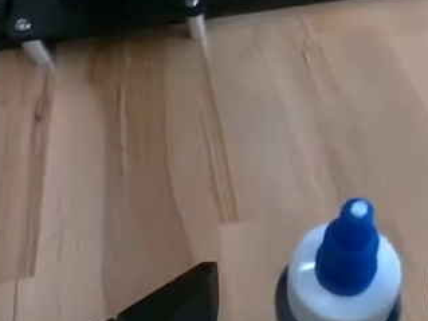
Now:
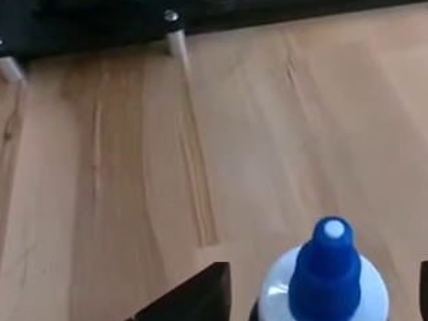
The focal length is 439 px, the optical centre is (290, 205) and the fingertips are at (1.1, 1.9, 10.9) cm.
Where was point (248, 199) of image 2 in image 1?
[267, 179]
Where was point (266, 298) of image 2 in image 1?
[295, 265]
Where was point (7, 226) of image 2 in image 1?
[42, 202]
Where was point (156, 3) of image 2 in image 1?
out of view
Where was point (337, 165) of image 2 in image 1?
[351, 147]
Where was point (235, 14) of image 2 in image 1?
out of view
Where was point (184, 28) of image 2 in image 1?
[204, 13]
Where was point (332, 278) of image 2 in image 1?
[354, 251]
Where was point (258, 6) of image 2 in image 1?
out of view
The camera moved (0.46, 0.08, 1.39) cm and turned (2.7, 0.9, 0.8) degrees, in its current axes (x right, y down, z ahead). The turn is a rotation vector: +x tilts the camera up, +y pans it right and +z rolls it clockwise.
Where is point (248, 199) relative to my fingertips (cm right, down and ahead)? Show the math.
Same point in image 1: (267, 179)
Lens distortion: small, but the point shifts too little to triangulate reliably
Depth ≈ 22.4 cm
Right of the camera = (x - centre x) * depth / focal length = (248 - 290) * 22.4 / 439 = -2.1 cm
Down from the camera = (y - centre y) * depth / focal length = (199 - 205) * 22.4 / 439 = -0.3 cm
From the fingertips = (right, down, depth) - fingertips = (-2.1, -0.3, 22.4) - (1.1, 1.9, 10.9) = (-3.2, -2.2, 11.5) cm
Between the fingers? no
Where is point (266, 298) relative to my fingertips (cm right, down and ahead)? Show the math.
Same point in image 1: (295, 265)
Lens distortion: small
Corrected for the turn = (295, 265) rotated by (-2.7, -0.9, -0.8) degrees = (289, 286)
Parallax in x = 289 - 266 = 23 px
Pixels from centre = 289 - 290 = -1 px
Depth = (focal length * move right - pixels from centre * move ahead) / parallax = (439 * 0.46 - (-1) * 1.39) / 23 = (201.94 - (-1.39)) / 23 = 203.33 / 23 = 8.8 cm
Right of the camera = (x - centre x) * depth / focal length = (266 - 290) * 8.8 / 439 = -0.5 cm
Down from the camera = (y - centre y) * depth / focal length = (298 - 205) * 8.8 / 439 = 1.9 cm
From the fingertips = (right, down, depth) - fingertips = (-0.5, 1.9, 8.8) - (1.1, 1.9, 10.9) = (-1.6, 0.0, -2.1) cm
Between the fingers? yes
